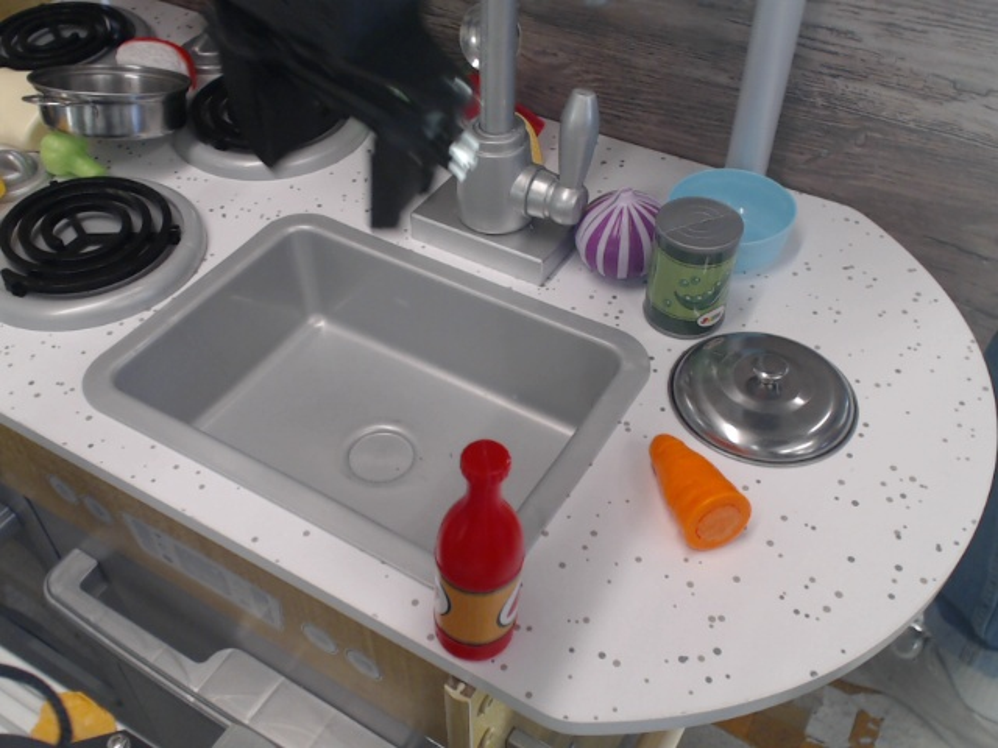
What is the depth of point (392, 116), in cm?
30.1
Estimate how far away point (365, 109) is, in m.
0.304
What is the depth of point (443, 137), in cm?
29.7
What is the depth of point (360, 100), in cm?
30.3
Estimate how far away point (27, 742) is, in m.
0.258
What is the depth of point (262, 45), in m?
0.311
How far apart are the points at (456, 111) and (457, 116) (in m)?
0.002
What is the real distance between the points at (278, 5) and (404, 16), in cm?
3.9
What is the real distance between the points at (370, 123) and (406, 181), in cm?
2.3
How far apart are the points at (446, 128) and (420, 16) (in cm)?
4.0
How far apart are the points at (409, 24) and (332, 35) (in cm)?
3.1
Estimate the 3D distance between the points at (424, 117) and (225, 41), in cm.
7.2
